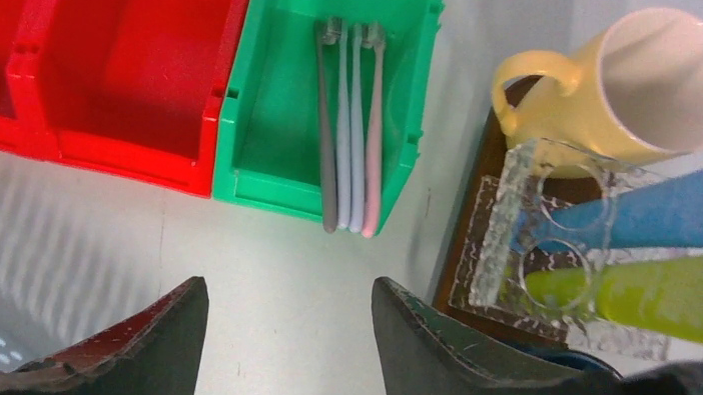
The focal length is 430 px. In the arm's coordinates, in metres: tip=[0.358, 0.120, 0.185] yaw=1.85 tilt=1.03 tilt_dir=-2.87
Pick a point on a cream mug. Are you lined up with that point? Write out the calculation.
Cream mug: pixel (594, 93)
Going straight down, the gripper lands at: (285, 291)
Error right in the image ≈ 0.159 m
Error up in the image ≈ 0.100 m
Image right, in the arm's axes = (cos(yaw), sin(yaw)) = (cos(1.85), sin(1.85)) = (-0.276, 0.961)
Image up, in the arm's axes = (-sin(yaw), cos(yaw)) = (-0.961, -0.276)
Move = error right · image right + error up · image up = 0.159 · (-0.276, 0.961) + 0.100 · (-0.961, -0.276) = (-0.140, 0.125) m
Target = tip + move = (0.358, 0.120) + (-0.140, 0.125) = (0.218, 0.245) m
Distance to move = √((-0.140)² + 0.125²) = 0.188 m
Lined up (within 0.02 m)? 0.188 ≥ 0.02, so no
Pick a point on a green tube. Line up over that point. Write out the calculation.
Green tube: pixel (653, 295)
Going straight down, the gripper lands at: (285, 291)
Error right in the image ≈ 0.174 m
Error up in the image ≈ -0.004 m
Image right, in the arm's axes = (cos(yaw), sin(yaw)) = (cos(1.85), sin(1.85)) = (-0.276, 0.961)
Image up, in the arm's axes = (-sin(yaw), cos(yaw)) = (-0.961, -0.276)
Move = error right · image right + error up · image up = 0.174 · (-0.276, 0.961) + (-0.004) · (-0.961, -0.276) = (-0.044, 0.168) m
Target = tip + move = (0.358, 0.120) + (-0.044, 0.168) = (0.314, 0.288) m
Distance to move = √((-0.044)² + 0.168²) = 0.174 m
Lined up before moving (within 0.02 m)? 0.174 ≥ 0.02, so no
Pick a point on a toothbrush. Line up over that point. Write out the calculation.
Toothbrush: pixel (376, 38)
Going straight down, the gripper lands at: (285, 291)
Error right in the image ≈ 0.068 m
Error up in the image ≈ 0.193 m
Image right, in the arm's axes = (cos(yaw), sin(yaw)) = (cos(1.85), sin(1.85)) = (-0.276, 0.961)
Image up, in the arm's axes = (-sin(yaw), cos(yaw)) = (-0.961, -0.276)
Move = error right · image right + error up · image up = 0.068 · (-0.276, 0.961) + 0.193 · (-0.961, -0.276) = (-0.204, 0.012) m
Target = tip + move = (0.358, 0.120) + (-0.204, 0.012) = (0.154, 0.132) m
Distance to move = √((-0.204)² + 0.012²) = 0.204 m
Lined up before moving (within 0.02 m)? 0.204 ≥ 0.02, so no
